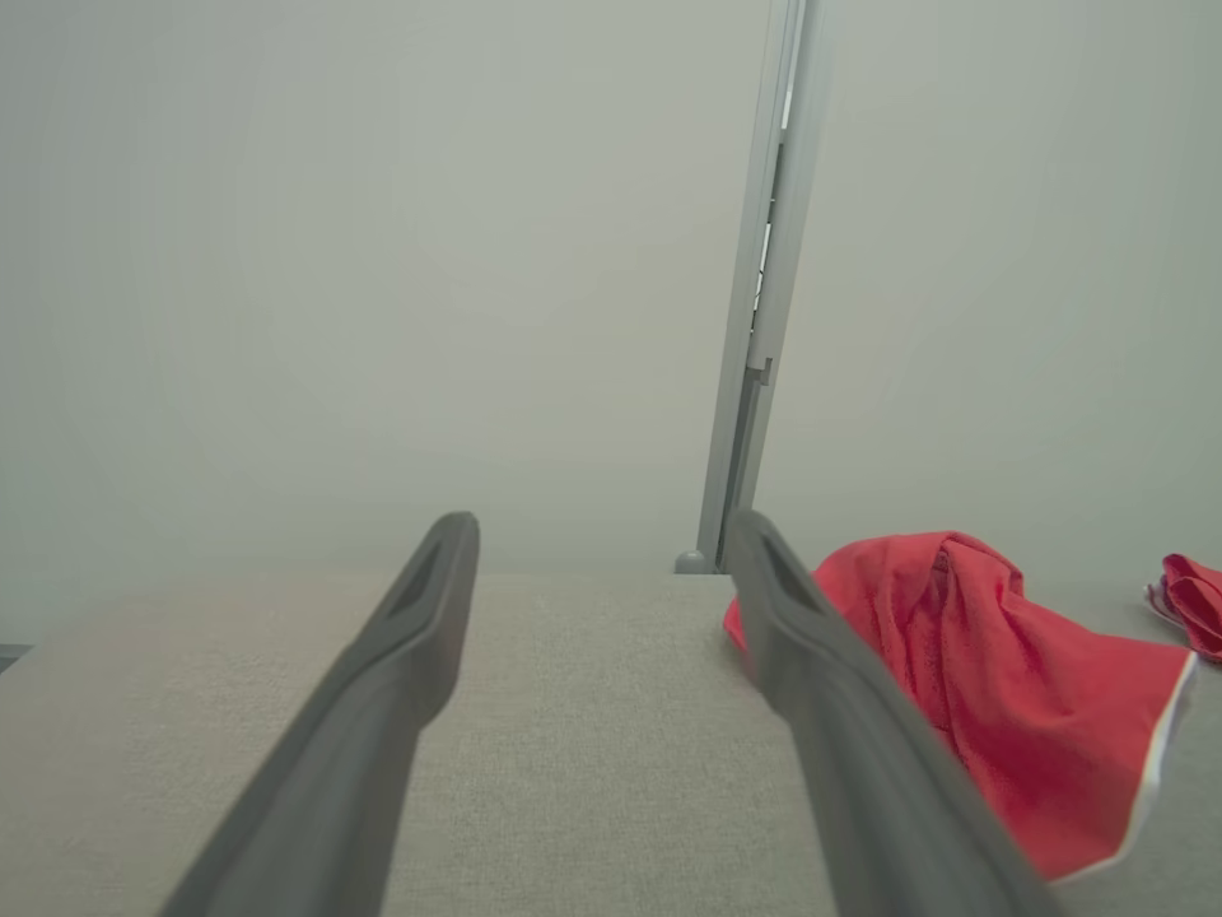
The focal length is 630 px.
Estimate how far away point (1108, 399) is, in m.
0.820
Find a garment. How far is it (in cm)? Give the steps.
Pixel: (1045, 696)
Edges: (938, 533), (1150, 807)
Apparent span = √((1150 - 938)² + (807 - 533)²) = 346 px
Physical span ≈ 13.7 cm
Distance from the camera = focal length · physical span / apparent span = 630 · 13.7 / 346 = 24.9 cm
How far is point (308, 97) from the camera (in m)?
0.619
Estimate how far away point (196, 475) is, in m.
0.744
